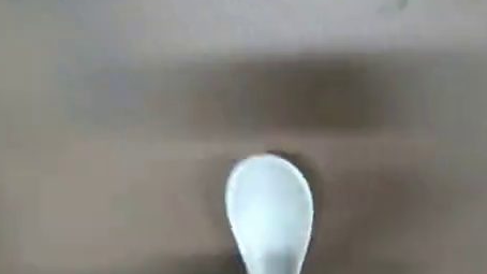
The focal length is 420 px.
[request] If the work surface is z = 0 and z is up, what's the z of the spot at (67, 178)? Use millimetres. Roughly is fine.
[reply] 0
